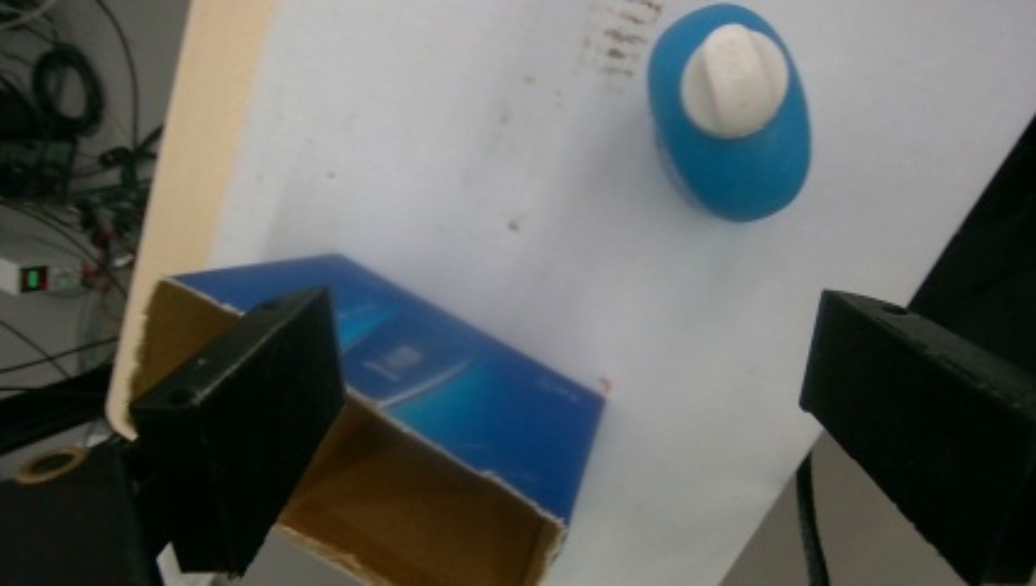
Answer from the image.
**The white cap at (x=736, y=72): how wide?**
1.2 inches

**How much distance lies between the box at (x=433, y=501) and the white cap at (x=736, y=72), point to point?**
12.2 inches

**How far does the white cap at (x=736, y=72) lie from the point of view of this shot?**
6.4 inches

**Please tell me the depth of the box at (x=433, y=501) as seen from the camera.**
13.9 inches

